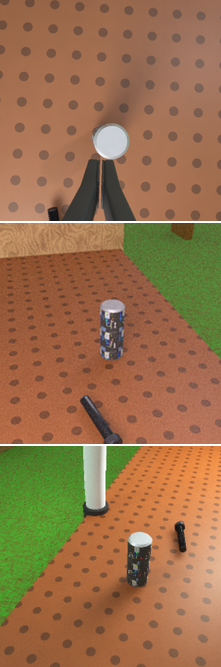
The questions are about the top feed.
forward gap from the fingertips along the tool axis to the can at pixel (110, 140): 21.7 centimeters
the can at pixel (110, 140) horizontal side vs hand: Right
